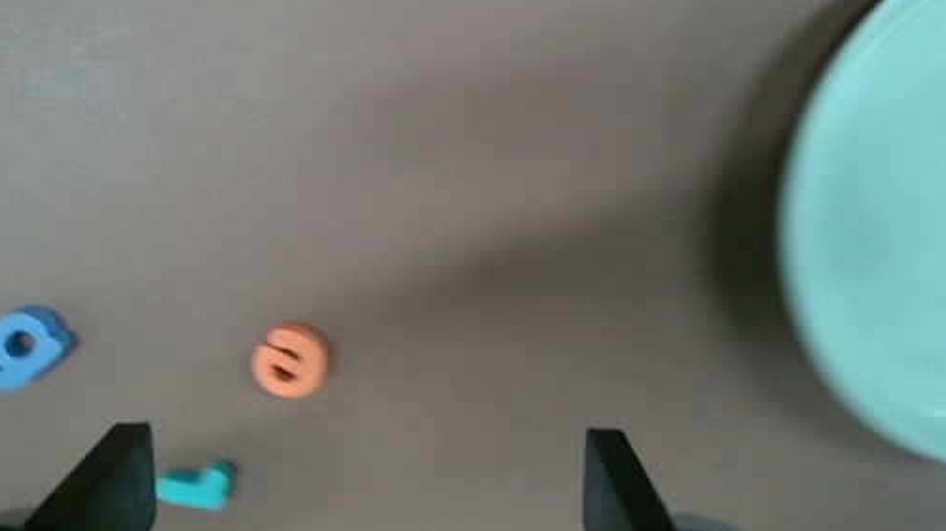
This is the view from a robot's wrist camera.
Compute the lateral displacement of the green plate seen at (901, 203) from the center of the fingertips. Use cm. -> Right: 18.6 cm.
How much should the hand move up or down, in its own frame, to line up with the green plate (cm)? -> Up: 3.8 cm.
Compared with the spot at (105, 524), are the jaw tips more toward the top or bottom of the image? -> Top.
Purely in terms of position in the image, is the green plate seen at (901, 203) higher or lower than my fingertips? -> Higher.
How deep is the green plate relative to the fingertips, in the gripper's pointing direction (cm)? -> Around 10.5 cm.
